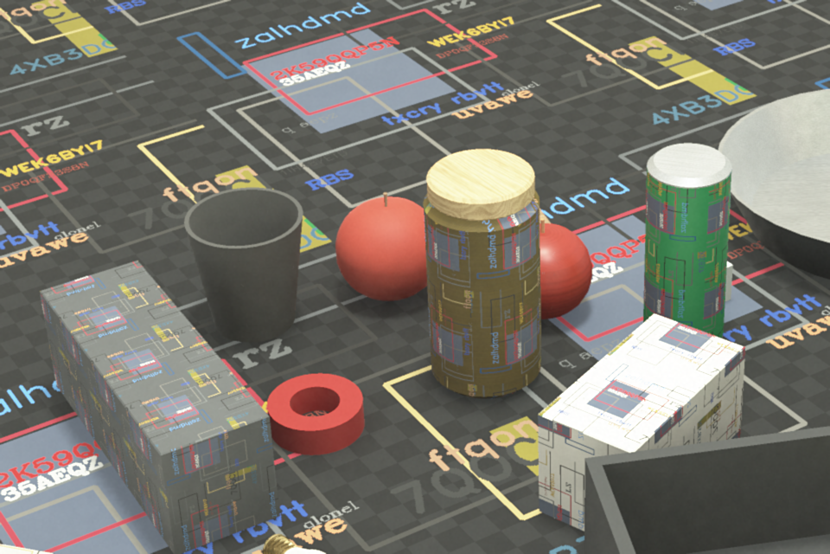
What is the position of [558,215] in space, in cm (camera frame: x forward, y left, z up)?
(140.7, -10.6, 4.5)

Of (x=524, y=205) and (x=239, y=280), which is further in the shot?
(x=239, y=280)

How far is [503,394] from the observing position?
47.70 inches

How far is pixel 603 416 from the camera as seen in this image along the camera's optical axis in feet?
3.535

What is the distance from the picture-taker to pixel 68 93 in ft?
5.297

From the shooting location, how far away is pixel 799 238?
1291 mm

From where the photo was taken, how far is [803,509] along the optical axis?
1.076 meters

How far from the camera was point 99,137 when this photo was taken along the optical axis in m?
1.545

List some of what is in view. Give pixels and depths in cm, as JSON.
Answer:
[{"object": "box", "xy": [638, 407], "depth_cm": 108.4}, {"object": "jar", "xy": [483, 273], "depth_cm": 116.1}]

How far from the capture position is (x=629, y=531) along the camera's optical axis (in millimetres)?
1065

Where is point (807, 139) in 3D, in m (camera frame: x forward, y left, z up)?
(1.455, -0.301, 0.105)

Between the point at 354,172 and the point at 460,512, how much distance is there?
1.380 feet

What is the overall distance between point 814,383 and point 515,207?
0.235m

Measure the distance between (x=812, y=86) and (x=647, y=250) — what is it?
0.407 m

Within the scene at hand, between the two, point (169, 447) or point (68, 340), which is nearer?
point (169, 447)

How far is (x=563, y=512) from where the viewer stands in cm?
110.9

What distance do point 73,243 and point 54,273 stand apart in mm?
41

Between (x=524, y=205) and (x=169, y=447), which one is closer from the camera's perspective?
(x=169, y=447)
